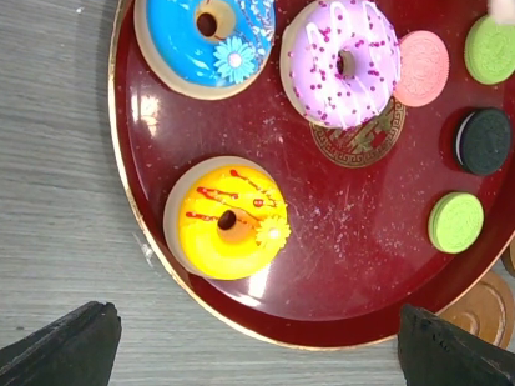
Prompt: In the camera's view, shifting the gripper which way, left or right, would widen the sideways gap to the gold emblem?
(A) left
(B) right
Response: A

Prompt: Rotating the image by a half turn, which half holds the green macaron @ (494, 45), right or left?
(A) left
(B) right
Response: A

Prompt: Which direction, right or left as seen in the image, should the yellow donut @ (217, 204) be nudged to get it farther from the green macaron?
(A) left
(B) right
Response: A

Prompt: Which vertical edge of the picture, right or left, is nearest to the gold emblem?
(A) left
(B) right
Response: B

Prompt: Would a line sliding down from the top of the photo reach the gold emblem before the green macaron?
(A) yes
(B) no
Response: B

